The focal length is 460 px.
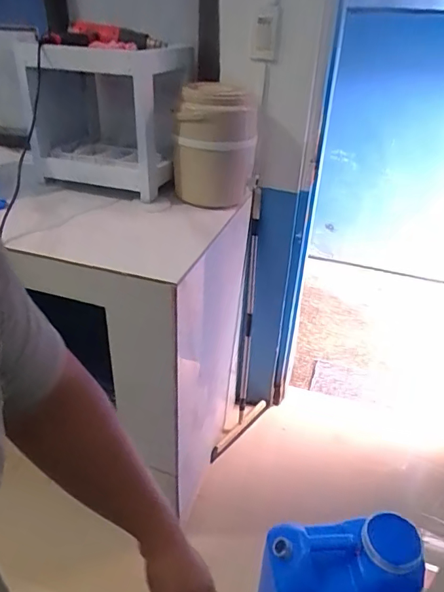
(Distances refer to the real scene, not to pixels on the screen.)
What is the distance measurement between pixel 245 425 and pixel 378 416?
680 millimetres

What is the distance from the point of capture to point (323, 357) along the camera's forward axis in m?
2.349

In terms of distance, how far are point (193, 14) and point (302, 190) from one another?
568 mm

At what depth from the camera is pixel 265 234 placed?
1.546 metres

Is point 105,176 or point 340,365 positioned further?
point 340,365

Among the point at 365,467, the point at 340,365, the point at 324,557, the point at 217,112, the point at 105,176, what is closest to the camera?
the point at 324,557

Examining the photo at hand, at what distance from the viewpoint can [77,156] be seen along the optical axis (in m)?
1.279

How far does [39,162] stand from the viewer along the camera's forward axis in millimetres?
1302

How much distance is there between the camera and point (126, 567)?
1.351m

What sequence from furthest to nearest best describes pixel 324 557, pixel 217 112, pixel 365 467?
pixel 365 467
pixel 217 112
pixel 324 557

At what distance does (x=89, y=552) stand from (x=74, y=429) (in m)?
1.127

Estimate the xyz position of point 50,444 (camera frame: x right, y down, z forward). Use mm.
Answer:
(-168, 146, 447)

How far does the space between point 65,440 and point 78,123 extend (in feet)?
3.746

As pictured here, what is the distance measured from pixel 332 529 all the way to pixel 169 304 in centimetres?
60.5

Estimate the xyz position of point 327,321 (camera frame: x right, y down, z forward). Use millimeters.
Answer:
(610, 150, 2647)

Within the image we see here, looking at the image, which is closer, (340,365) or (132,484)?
(132,484)

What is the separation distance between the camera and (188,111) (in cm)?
111.4

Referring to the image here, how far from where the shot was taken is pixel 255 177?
1.275 meters

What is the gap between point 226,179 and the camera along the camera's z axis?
117.4 centimetres

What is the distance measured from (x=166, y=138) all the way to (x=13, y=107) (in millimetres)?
641

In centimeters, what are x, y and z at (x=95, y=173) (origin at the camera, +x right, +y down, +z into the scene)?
(-35.1, -33.8, 126.3)

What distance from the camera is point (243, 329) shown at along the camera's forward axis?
159.1 centimetres

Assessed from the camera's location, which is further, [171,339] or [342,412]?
[342,412]
